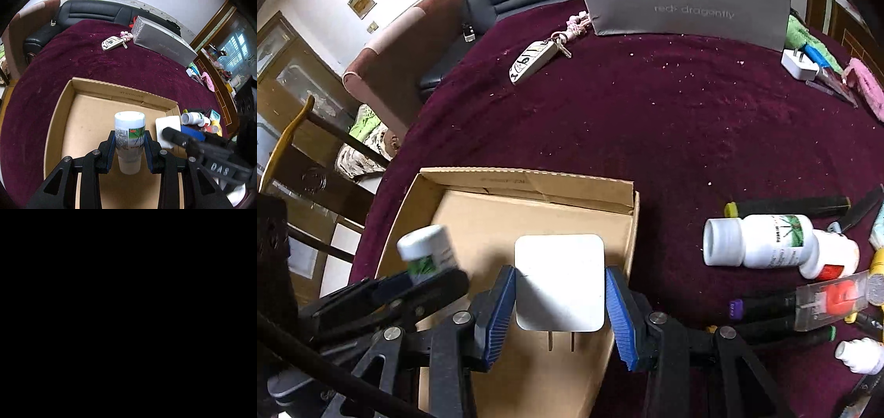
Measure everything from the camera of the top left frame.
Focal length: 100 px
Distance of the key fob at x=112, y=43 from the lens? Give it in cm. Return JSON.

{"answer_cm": 24.5}

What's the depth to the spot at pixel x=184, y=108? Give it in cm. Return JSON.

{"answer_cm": 26.0}

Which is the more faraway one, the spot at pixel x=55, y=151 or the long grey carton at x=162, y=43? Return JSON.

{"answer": "long grey carton at x=162, y=43"}

